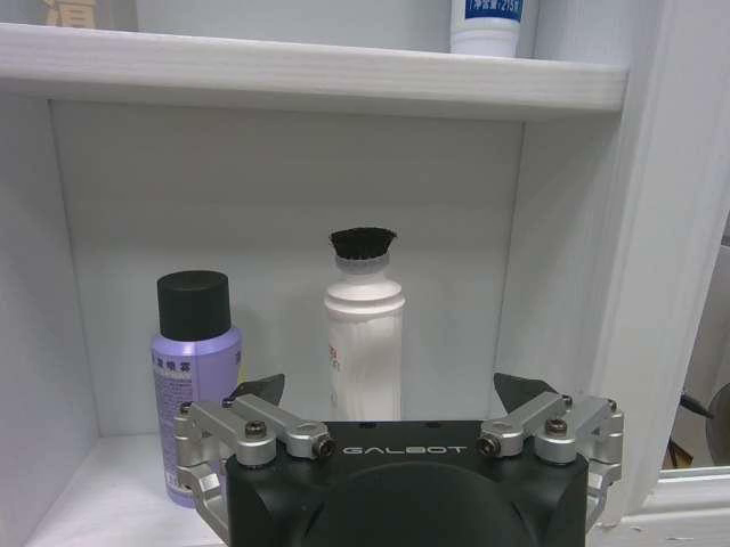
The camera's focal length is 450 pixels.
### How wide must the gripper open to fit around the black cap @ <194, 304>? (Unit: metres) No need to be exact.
Approx. 0.03 m.

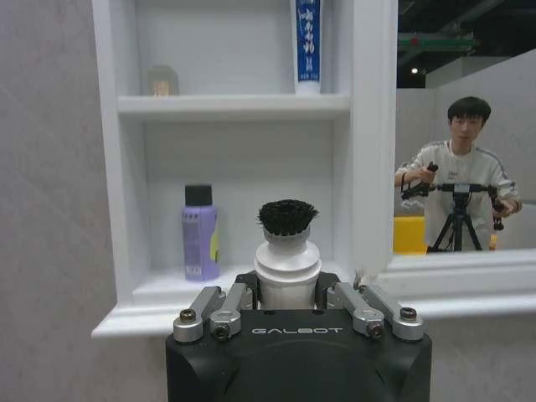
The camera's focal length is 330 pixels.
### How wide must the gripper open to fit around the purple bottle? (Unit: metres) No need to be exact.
Approx. 0.04 m.

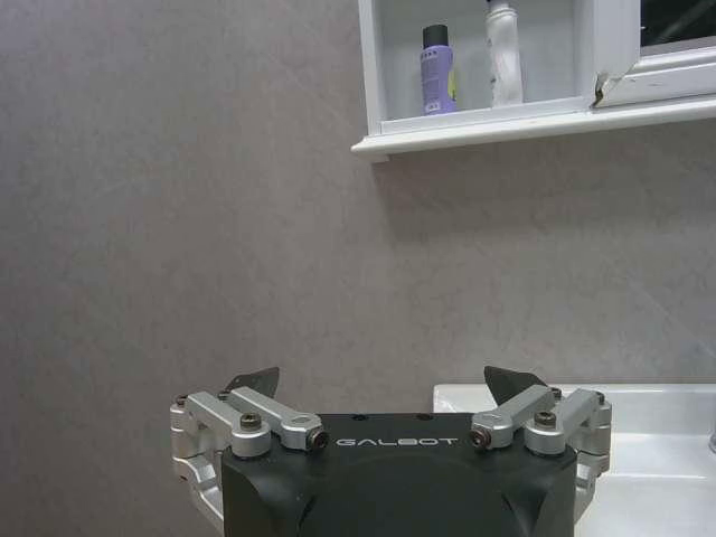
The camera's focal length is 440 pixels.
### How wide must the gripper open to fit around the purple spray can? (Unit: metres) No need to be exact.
Approx. 0.04 m.

